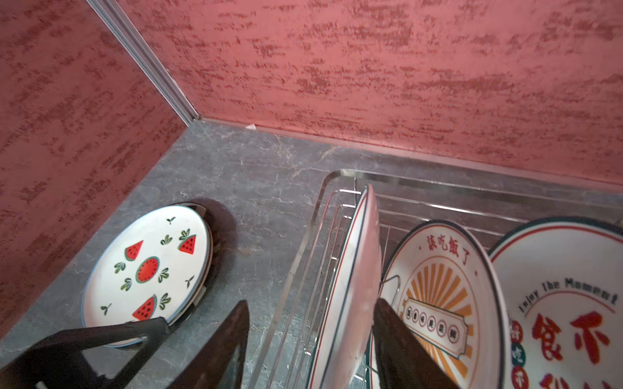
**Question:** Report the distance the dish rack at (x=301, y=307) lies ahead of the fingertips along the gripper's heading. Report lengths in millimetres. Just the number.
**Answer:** 144

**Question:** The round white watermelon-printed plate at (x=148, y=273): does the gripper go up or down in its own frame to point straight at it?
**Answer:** down

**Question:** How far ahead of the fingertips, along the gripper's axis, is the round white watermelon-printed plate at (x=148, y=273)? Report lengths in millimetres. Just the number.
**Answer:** 201

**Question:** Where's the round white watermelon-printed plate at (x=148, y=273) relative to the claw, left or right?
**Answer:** left

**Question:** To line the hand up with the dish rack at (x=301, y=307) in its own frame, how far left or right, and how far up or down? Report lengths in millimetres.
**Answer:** left: 6, then down: 190

